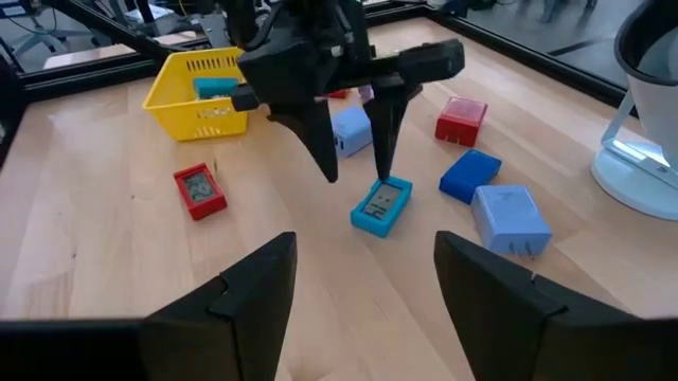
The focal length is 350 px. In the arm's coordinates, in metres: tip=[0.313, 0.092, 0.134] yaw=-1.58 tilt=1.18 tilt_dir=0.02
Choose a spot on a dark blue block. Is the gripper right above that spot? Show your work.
Dark blue block: pixel (468, 175)
Going straight down, the gripper lands: below the image
Offset right in the image ≈ 0.105 m
Offset up in the image ≈ 0.183 m
Image right, in the arm's axes = (cos(yaw), sin(yaw)) = (cos(-1.58), sin(-1.58)) = (-0.009, -1.000)
Image up, in the arm's axes = (-sin(yaw), cos(yaw)) = (1.000, -0.009)
Move = offset right × image right + offset up × image up = 0.105 × (-0.009, -1.000) + 0.183 × (1.000, -0.009) = (0.182, -0.107) m
New position = tip + move = (0.313, 0.092) + (0.182, -0.107) = (0.495, -0.015) m
Length of the move = √(0.182² + (-0.107)²) = 0.211 m
Lined up (within 0.02 m)? 0.211 ≥ 0.02, so no
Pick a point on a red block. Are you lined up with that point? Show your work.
Red block: pixel (461, 119)
Going straight down, the gripper lands: below the image
Offset right in the image ≈ 0.118 m
Offset up in the image ≈ 0.264 m
Image right, in the arm's axes = (cos(yaw), sin(yaw)) = (cos(-1.58), sin(-1.58)) = (-0.009, -1.000)
Image up, in the arm's axes = (-sin(yaw), cos(yaw)) = (1.000, -0.009)
Move = offset right × image right + offset up × image up = 0.118 × (-0.009, -1.000) + 0.264 × (1.000, -0.009) = (0.263, -0.120) m
New position = tip + move = (0.313, 0.092) + (0.263, -0.120) = (0.576, -0.028) m
Length of the move = √(0.263² + (-0.120)²) = 0.289 m
Lined up (within 0.02 m)? 0.289 ≥ 0.02, so no
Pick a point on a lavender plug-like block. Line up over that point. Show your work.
Lavender plug-like block: pixel (511, 218)
Going straight down, the gripper lands: below the image
Offset right in the image ≈ 0.120 m
Offset up in the image ≈ 0.118 m
Image right, in the arm's axes = (cos(yaw), sin(yaw)) = (cos(-1.58), sin(-1.58)) = (-0.009, -1.000)
Image up, in the arm's axes = (-sin(yaw), cos(yaw)) = (1.000, -0.009)
Move = offset right × image right + offset up × image up = 0.120 × (-0.009, -1.000) + 0.118 × (1.000, -0.009) = (0.117, -0.121) m
New position = tip + move = (0.313, 0.092) + (0.117, -0.121) = (0.430, -0.029) m
Length of the move = √(0.117² + (-0.121)²) = 0.168 m
Already lined up (within 0.02 m)? 0.168 ≥ 0.02, so no
